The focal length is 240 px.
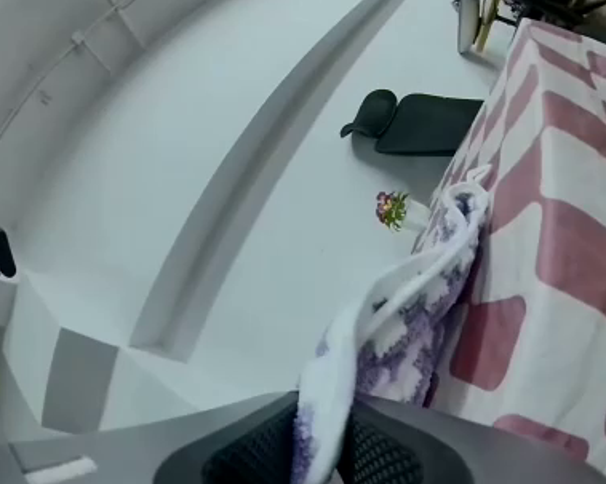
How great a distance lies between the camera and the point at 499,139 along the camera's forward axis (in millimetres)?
246

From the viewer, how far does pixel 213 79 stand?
112.7 centimetres

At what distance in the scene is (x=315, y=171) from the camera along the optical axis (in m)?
0.96

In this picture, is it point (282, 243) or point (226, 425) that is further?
point (282, 243)

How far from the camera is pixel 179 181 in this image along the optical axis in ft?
2.89

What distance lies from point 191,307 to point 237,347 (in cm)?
24.9

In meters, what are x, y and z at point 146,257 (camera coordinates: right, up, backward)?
(-0.561, -0.044, -0.787)

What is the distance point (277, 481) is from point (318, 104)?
129.9 cm

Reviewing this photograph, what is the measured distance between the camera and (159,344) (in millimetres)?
811

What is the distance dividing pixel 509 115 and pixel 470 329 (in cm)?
27.2

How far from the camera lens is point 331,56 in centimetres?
122.6

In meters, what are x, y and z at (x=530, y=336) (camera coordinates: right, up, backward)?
(0.119, -0.046, -0.090)

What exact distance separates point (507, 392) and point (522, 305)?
52 mm

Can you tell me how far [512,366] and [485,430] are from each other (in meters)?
0.07

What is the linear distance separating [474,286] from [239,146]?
3.072 feet

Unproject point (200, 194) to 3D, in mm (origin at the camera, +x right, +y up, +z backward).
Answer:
(-363, 175, -833)

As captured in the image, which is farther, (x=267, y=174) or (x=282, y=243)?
(x=267, y=174)

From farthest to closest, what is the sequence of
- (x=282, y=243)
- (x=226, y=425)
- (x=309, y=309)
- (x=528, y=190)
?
(x=282, y=243) → (x=309, y=309) → (x=528, y=190) → (x=226, y=425)

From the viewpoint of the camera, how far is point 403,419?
0.217 ft

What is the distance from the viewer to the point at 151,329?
775 mm

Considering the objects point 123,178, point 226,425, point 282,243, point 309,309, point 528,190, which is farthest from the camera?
point 123,178

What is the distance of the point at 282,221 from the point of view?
0.91 metres

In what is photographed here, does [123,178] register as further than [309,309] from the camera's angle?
Yes
